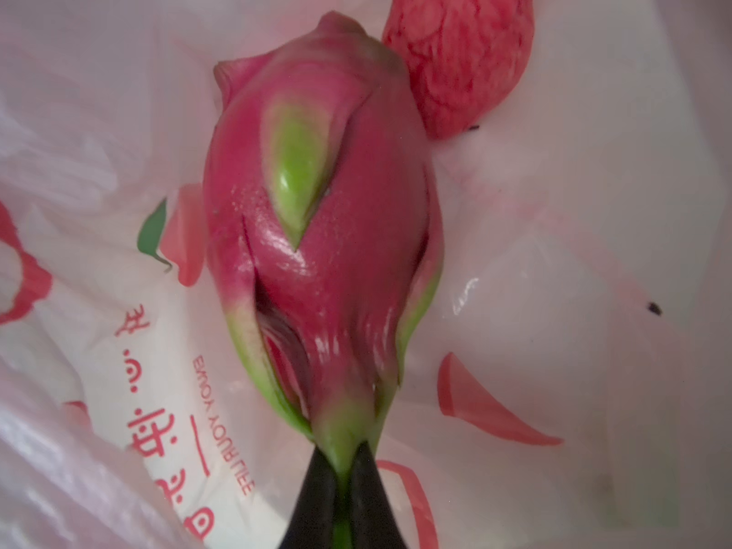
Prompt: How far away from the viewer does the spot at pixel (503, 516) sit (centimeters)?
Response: 14.3 cm

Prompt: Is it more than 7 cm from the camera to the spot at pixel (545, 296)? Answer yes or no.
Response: yes

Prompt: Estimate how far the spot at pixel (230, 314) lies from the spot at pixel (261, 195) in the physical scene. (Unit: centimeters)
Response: 2.7 cm

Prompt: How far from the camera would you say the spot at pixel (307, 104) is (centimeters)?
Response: 6.8 cm

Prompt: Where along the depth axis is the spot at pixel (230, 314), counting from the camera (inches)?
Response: 2.8 in

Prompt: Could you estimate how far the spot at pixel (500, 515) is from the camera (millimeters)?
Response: 143 mm

